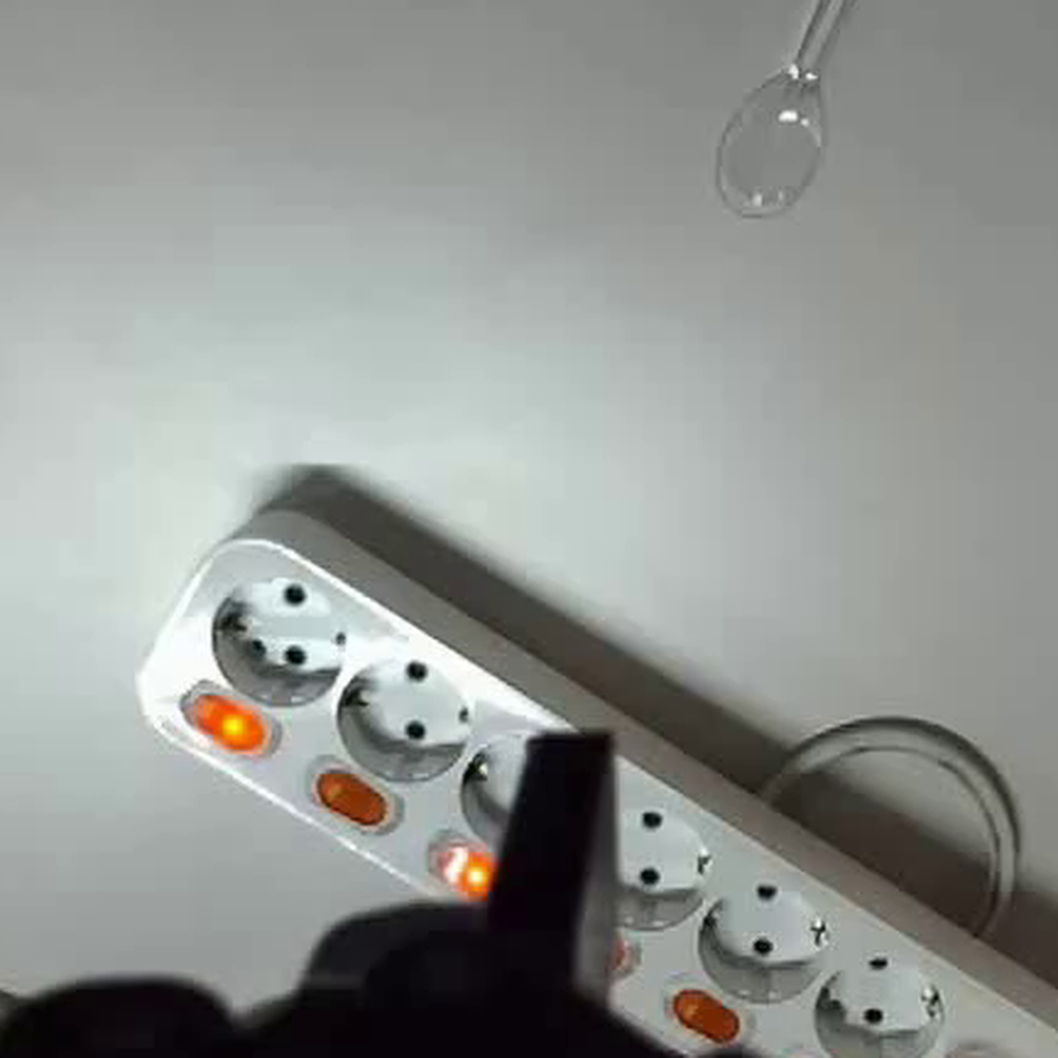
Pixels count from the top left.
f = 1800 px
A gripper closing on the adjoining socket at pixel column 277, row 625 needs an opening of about 1.4 inches.
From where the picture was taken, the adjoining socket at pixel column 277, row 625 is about 20.9 inches away.
